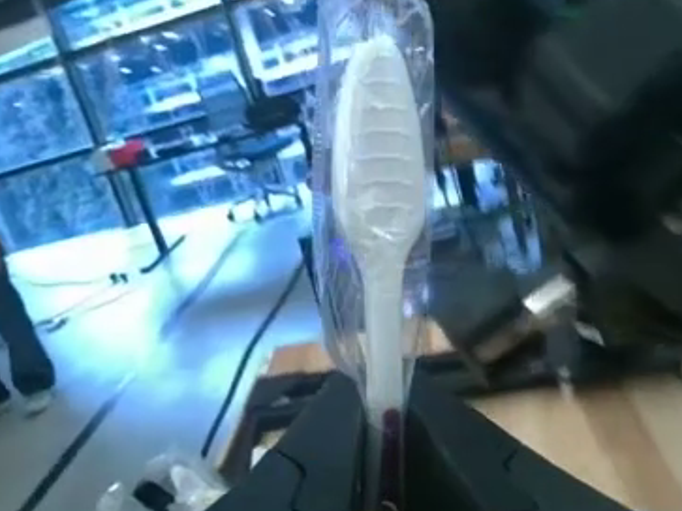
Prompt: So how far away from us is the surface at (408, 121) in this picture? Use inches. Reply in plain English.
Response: Looking through the camera, the surface at (408, 121) is about 3.7in away.

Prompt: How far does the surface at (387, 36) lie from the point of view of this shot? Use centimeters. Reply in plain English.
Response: The estimated depth of the surface at (387, 36) from the camera is 9.7cm.

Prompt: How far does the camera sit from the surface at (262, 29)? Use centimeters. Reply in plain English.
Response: The estimated depth of the surface at (262, 29) from the camera is 443.3cm.

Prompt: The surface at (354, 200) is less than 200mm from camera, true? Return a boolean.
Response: true

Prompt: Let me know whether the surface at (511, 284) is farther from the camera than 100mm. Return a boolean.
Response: true

